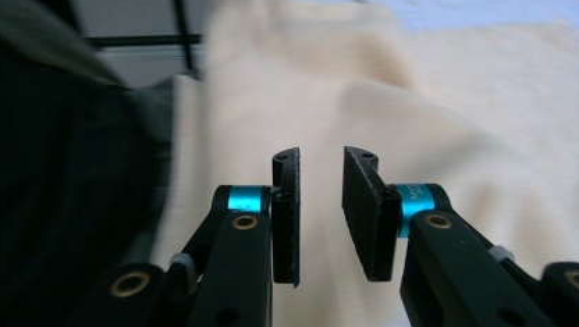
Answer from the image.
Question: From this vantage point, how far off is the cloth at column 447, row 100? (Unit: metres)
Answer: about 0.292 meters

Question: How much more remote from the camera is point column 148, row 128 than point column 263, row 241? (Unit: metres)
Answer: about 0.270 meters

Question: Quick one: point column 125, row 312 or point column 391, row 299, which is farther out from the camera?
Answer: point column 391, row 299

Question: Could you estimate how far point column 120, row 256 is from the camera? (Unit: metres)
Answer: about 0.242 meters

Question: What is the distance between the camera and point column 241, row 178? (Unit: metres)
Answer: about 0.228 meters

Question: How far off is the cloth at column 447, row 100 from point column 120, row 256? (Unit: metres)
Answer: about 0.323 meters

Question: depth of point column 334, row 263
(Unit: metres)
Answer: about 0.195 meters

